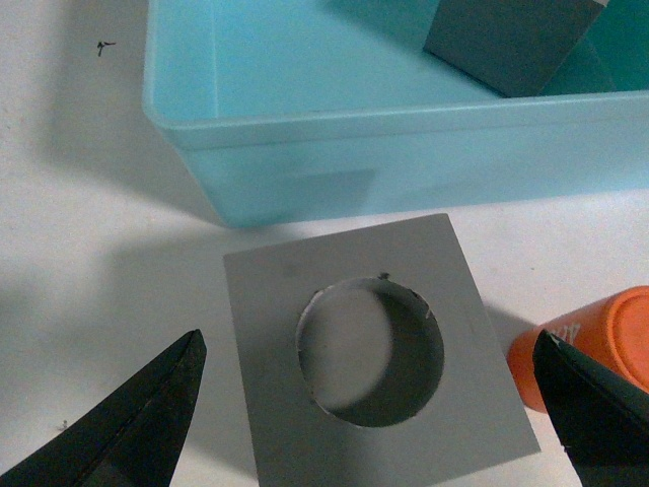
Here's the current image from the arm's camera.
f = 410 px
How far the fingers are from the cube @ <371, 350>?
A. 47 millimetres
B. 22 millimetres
A
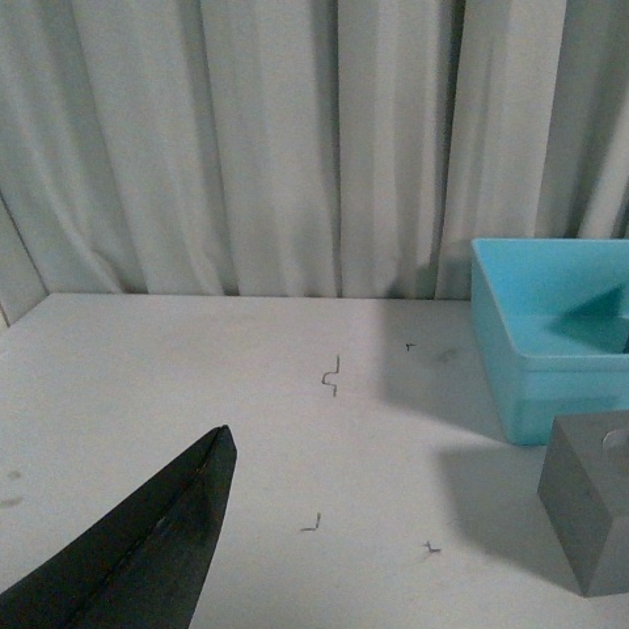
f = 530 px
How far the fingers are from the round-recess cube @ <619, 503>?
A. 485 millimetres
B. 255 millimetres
B
